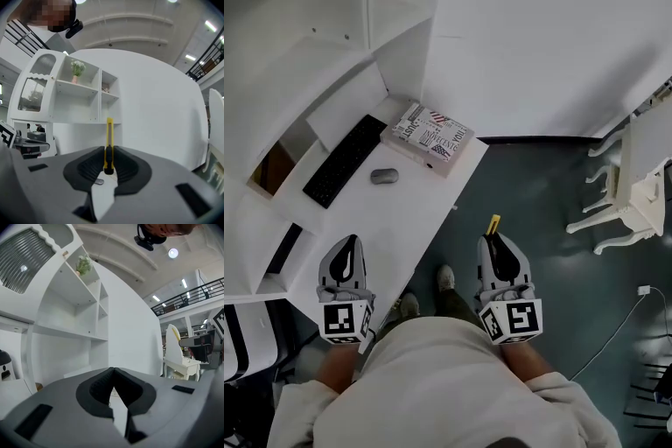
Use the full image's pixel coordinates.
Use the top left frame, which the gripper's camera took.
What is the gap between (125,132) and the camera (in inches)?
33.80

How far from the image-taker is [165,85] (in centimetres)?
93.1

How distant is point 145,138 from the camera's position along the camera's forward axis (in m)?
0.826

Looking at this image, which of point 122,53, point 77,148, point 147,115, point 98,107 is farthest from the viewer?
point 122,53

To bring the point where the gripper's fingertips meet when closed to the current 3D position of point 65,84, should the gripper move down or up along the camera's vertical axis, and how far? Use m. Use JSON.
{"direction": "up", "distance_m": 0.286}

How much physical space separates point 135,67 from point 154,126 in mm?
1076

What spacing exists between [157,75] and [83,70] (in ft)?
4.046

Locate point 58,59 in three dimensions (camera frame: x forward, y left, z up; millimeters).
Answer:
(386, 466, 467)

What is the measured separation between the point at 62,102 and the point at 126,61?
138.2 cm

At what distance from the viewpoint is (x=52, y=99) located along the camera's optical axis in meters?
0.413

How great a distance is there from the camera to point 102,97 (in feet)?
2.535

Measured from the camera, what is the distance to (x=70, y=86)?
19.29 inches

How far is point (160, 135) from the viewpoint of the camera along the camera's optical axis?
2.600ft

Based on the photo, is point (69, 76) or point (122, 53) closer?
point (69, 76)

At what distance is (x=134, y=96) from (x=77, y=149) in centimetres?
130.1

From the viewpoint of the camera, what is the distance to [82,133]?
104.7 cm

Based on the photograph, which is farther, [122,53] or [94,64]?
[122,53]

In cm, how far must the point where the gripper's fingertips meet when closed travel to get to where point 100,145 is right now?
100.6

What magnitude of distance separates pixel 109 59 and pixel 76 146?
185.9 cm

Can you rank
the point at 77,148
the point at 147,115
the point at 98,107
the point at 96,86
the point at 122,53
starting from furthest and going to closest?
the point at 122,53
the point at 77,148
the point at 147,115
the point at 96,86
the point at 98,107

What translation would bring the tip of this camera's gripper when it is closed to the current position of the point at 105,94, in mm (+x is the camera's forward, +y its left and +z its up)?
(598, 53, 248)

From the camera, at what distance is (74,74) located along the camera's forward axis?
1.784 feet

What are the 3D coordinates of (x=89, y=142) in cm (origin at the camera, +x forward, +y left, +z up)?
(100.5, 38.1, -51.5)

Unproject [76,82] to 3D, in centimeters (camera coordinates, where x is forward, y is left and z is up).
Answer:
(55.2, 33.8, 28.3)

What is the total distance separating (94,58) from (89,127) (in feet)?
5.047

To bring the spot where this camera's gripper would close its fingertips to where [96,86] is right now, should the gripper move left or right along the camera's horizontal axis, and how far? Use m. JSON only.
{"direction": "left", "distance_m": 0.163}

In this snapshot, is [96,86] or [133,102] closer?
[96,86]
